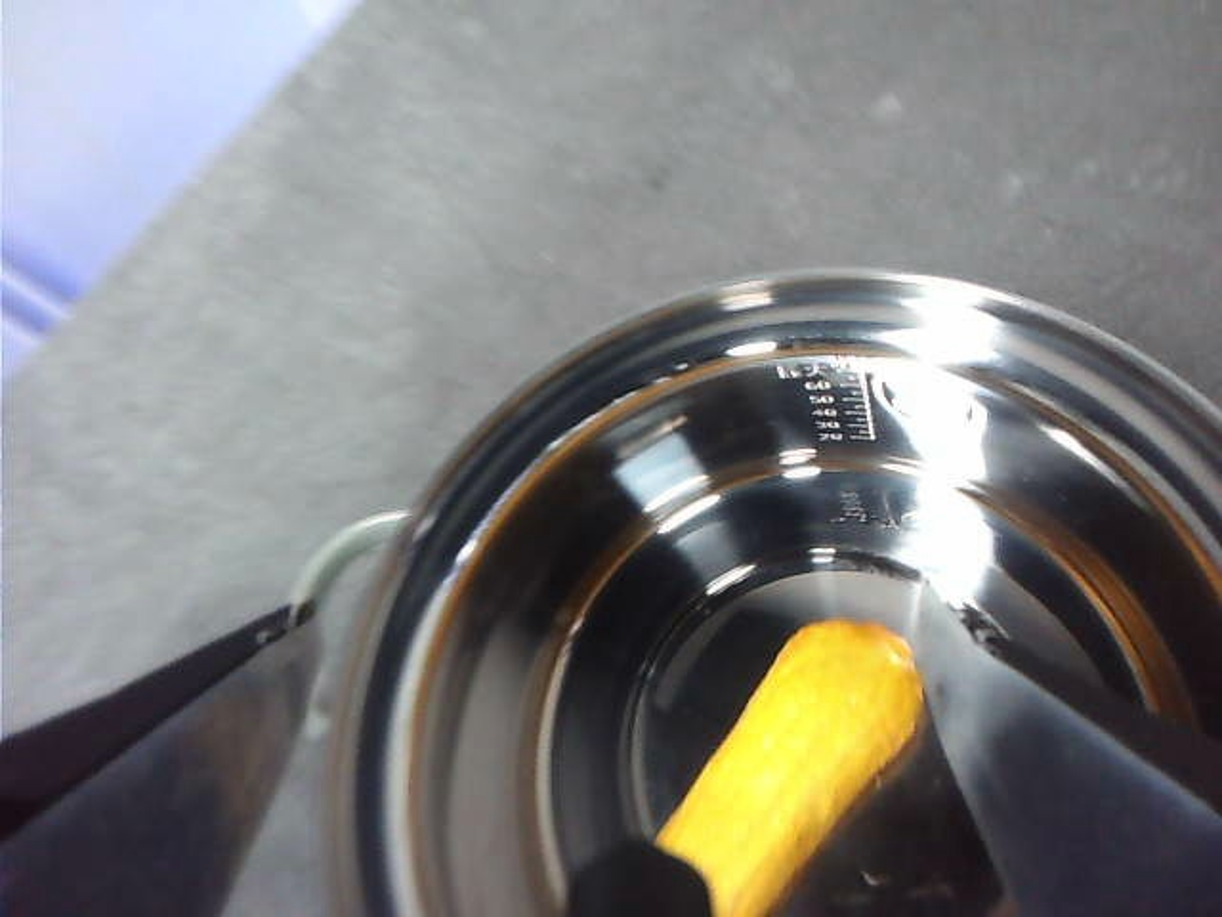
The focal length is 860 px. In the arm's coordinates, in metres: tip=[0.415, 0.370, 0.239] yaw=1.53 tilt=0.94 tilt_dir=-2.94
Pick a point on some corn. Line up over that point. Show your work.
Corn: at (810, 757)
Going straight down, the gripper lands at: (757, 773)
Offset right in the picture ≈ 0.015 m
Offset up in the picture ≈ 0.004 m
Picture right, in the arm's axes = (cos(yaw), sin(yaw)) = (cos(1.53), sin(1.53)) = (0.041, 0.999)
Picture up, in the arm's axes = (-sin(yaw), cos(yaw)) = (-0.999, 0.041)
Move = offset right × picture right + offset up × picture up = 0.015 × (0.041, 0.999) + 0.004 × (-0.999, 0.041) = (-0.003, 0.015) m
New position = tip + move = (0.415, 0.370) + (-0.003, 0.015) = (0.412, 0.385) m
Distance to move = √((-0.003)² + 0.015²) = 0.015 m
Lined up to begin with (within 0.02 m)? 0.015 < 0.02, so yes
